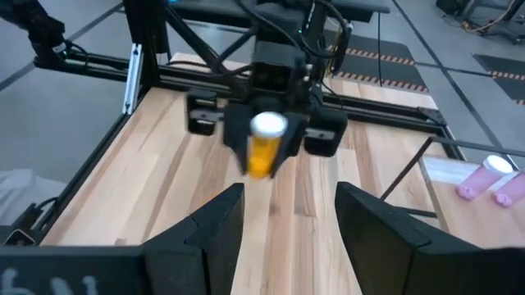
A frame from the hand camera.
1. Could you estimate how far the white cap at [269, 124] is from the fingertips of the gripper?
roughly 11.9 cm
